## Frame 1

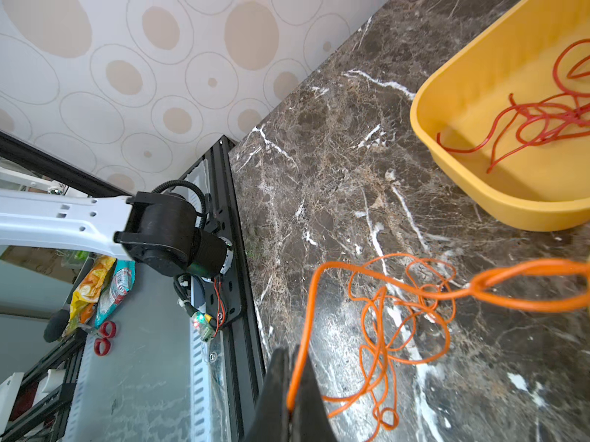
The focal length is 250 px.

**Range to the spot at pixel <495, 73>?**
Close to 246 mm.

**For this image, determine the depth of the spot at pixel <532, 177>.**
I'd estimate 213 mm.

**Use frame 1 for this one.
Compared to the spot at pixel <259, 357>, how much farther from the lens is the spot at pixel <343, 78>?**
Close to 114 mm.

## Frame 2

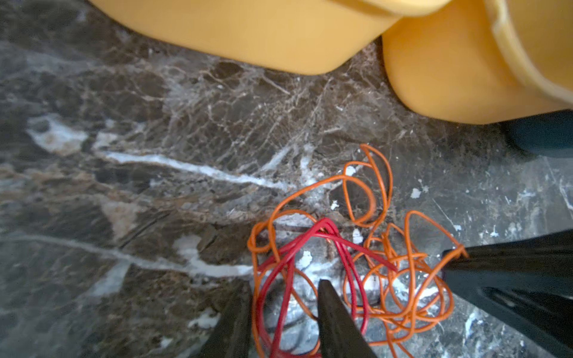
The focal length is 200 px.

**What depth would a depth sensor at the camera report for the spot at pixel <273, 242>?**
Maybe 98 mm.

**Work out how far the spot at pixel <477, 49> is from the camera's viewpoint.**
Looks like 93 mm.

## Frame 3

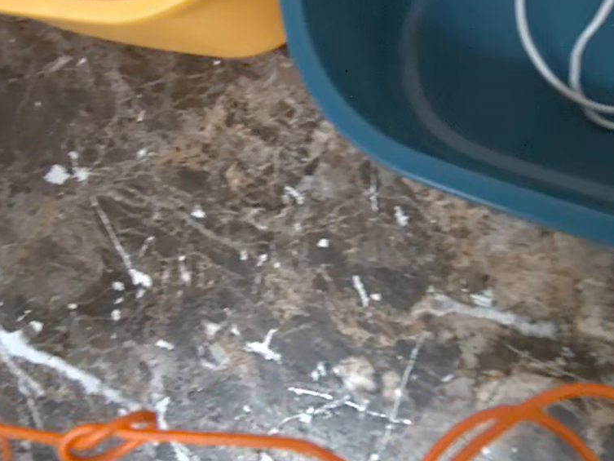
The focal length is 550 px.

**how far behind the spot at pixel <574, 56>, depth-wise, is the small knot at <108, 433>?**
The small knot at <108, 433> is 78 mm farther back.

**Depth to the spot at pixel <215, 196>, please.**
Depth: 213 mm.

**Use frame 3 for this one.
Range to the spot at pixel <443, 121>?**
171 mm.

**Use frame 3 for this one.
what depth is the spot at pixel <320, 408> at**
Somewhere near 192 mm.

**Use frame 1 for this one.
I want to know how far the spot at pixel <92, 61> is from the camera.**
Close to 422 mm.

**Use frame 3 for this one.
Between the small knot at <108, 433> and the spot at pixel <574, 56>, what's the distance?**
Around 210 mm.

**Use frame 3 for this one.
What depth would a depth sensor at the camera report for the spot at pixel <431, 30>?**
Roughly 175 mm.

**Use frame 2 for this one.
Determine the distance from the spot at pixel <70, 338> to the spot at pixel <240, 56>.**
About 125 mm, straight-line.

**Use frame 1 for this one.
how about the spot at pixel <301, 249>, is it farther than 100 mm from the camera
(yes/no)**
yes

